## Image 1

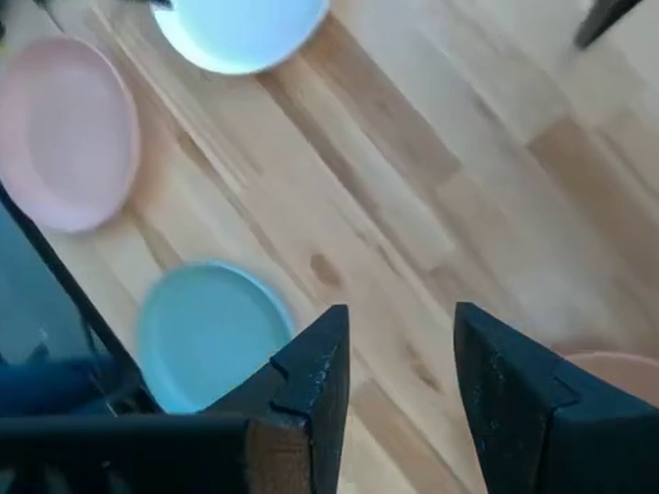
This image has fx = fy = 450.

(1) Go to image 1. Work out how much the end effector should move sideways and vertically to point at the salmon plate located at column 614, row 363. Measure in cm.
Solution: right: 18.5, down: 14.7
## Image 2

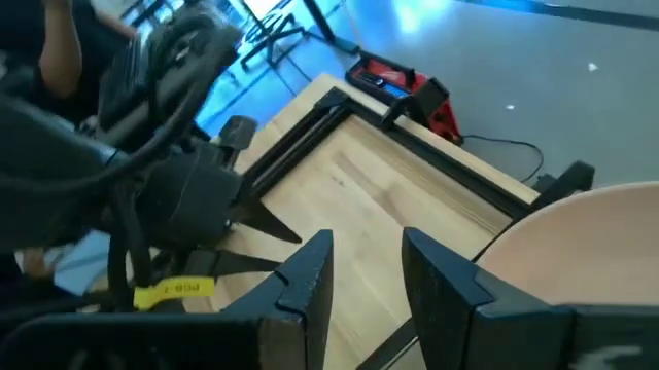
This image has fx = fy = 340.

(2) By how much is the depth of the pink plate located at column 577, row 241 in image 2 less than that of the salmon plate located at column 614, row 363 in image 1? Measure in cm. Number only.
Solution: 16.9
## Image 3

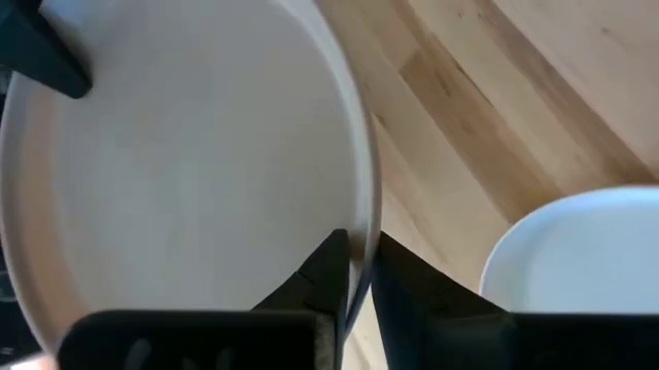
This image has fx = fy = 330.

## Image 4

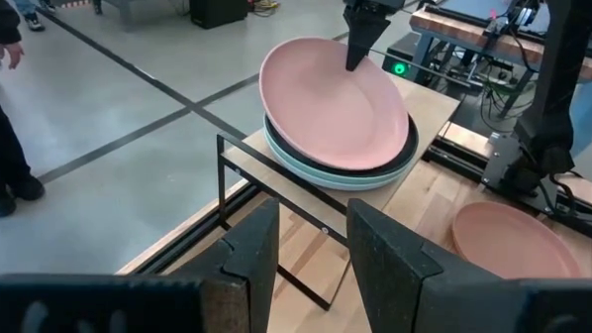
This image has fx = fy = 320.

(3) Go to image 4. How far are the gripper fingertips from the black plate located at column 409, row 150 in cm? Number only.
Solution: 31.7
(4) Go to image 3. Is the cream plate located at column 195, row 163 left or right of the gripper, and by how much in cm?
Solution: left: 7.1
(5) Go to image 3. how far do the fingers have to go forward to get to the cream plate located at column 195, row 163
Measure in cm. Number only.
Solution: 4.6
